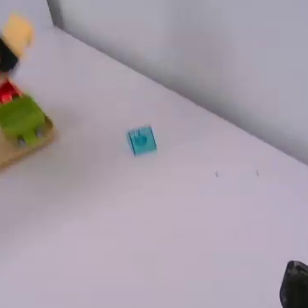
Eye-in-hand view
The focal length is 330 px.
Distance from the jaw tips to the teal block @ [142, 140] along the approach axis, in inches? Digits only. 13.7
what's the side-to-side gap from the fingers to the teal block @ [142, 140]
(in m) 0.031 right
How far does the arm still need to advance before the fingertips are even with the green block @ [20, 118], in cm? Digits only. 39.1
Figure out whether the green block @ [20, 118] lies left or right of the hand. left
